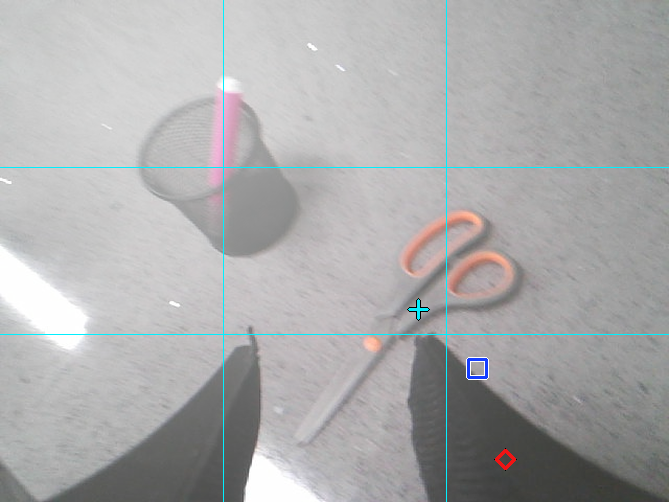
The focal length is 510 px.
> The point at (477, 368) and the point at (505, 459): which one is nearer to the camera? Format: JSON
{"estimate": "point at (505, 459)"}
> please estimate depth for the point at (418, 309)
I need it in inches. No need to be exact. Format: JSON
{"estimate_in": 14}
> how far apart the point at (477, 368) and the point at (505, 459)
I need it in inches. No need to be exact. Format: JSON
{"estimate_in": 11}
